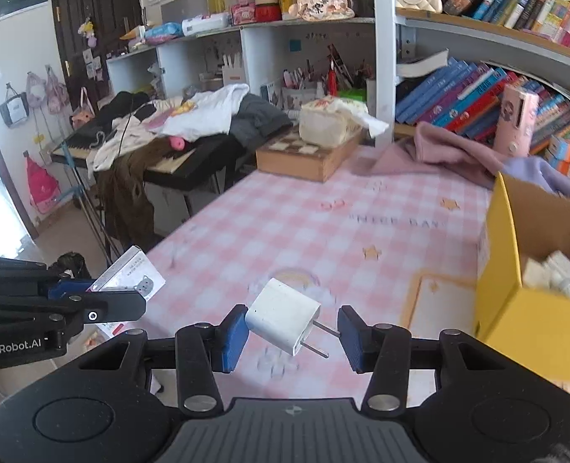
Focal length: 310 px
Taking depth into account, what's the distance between the surface at (512, 354) and the surface at (363, 95)?
A. 679 mm
B. 456 mm
C. 1011 mm
A. 679 mm

Taking depth into account, what's the distance between the surface at (445, 318) and the surface at (261, 65)?
A. 473 mm
B. 845 mm
C. 1507 mm
D. 265 mm
B. 845 mm

Taking depth into account, what's the distance between the surface at (475, 122) and the surface at (439, 38)?
A. 1046 mm
B. 546 mm
C. 2002 mm
D. 285 mm
D. 285 mm

Say the depth of the surface at (275, 429).
A. 11 mm
B. 23 mm
C. 5 mm
D. 49 mm
D. 49 mm

For this image, determine the depth of the surface at (439, 38).
A. 1061 mm
B. 660 mm
C. 410 mm
D. 1705 mm
B. 660 mm

